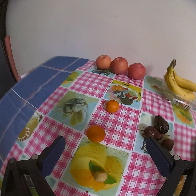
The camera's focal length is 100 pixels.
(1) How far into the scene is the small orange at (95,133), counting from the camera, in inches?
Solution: 7
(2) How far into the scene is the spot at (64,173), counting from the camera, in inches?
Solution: 6
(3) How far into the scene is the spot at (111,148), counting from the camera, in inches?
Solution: 8
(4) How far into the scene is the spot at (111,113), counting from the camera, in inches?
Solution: 10
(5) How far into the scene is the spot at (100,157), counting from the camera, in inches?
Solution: 7
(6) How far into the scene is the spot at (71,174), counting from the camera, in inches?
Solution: 6
